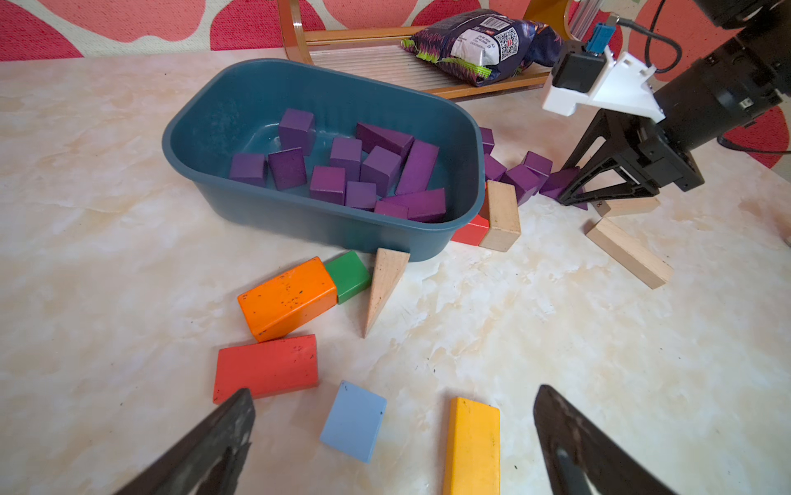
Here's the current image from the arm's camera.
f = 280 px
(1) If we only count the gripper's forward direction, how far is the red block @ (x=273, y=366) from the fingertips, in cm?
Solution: About 6.1 centimetres, forward only.
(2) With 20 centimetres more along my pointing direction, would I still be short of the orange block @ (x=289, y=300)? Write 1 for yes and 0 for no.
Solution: 0
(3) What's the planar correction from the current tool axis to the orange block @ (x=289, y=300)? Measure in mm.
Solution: To center the orange block @ (x=289, y=300) on the tool axis, the gripper moves 68 millimetres left and 28 millimetres down.
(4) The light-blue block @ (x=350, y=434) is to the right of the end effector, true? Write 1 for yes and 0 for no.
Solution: 0
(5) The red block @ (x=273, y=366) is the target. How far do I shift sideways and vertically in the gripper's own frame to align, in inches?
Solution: To line the gripper up with the red block @ (x=273, y=366) in its own frame, it should move 2.9 inches left and 2.2 inches down.
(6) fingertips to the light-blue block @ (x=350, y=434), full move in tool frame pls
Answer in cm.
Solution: Shift 2.2 centimetres left, 6.7 centimetres down and 2.8 centimetres forward.
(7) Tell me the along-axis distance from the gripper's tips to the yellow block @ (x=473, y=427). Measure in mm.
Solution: 43 millimetres ahead.
